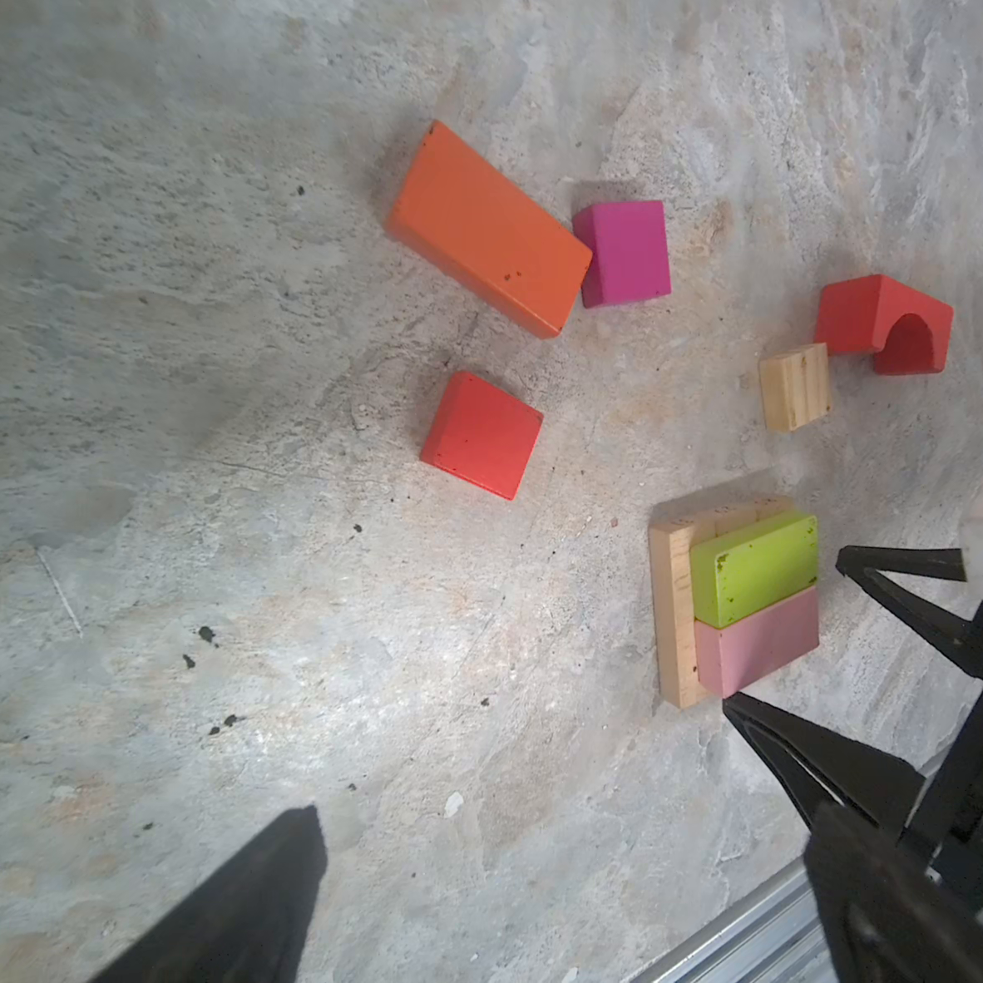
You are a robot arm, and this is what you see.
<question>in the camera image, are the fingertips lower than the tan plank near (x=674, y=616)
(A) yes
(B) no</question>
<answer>A</answer>
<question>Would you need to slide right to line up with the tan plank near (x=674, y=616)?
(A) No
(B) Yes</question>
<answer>B</answer>
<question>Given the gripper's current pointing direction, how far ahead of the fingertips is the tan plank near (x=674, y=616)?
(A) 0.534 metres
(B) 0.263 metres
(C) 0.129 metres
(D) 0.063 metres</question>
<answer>C</answer>
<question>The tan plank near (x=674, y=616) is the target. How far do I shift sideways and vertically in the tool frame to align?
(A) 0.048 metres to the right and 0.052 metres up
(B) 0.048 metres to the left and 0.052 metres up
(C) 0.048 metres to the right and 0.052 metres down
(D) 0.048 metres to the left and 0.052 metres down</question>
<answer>C</answer>
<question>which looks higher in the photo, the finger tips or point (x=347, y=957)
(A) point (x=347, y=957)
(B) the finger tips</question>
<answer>B</answer>
